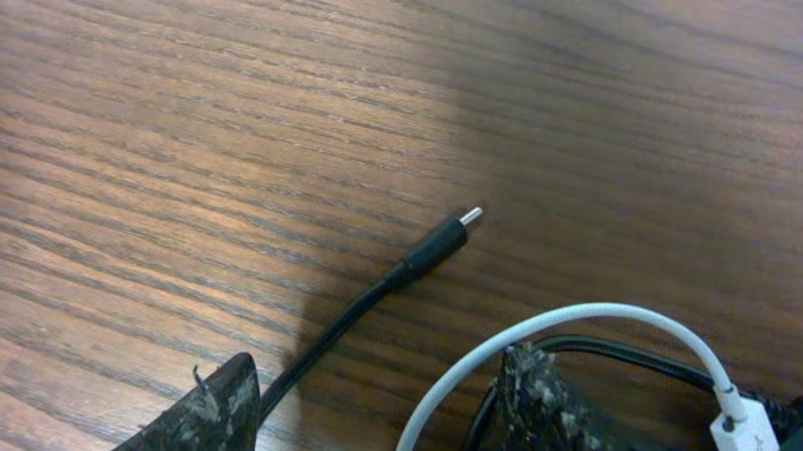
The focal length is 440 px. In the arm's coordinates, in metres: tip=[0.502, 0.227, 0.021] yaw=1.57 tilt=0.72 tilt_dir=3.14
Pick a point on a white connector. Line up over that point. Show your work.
White connector: pixel (744, 438)
Spot straight below the gripper: (366, 395)
Gap right in the picture ≈ 0.095 m
Gap up in the picture ≈ -0.009 m
Picture right, in the arm's axes = (cos(yaw), sin(yaw)) = (cos(1.57), sin(1.57)) = (0.001, 1.000)
Picture up, in the arm's axes = (-sin(yaw), cos(yaw)) = (-1.000, 0.001)
Move = gap right * picture right + gap up * picture up = 0.095 * (0.001, 1.000) + (-0.009) * (-1.000, 0.001) = (0.009, 0.095) m
New position = tip + move = (0.502, 0.227) + (0.009, 0.095) = (0.511, 0.322) m
Length of the move = sqrt(0.009^2 + 0.095^2) = 0.095 m
Lined up to begin with (within 0.02 m)? 0.095 >= 0.02, so no
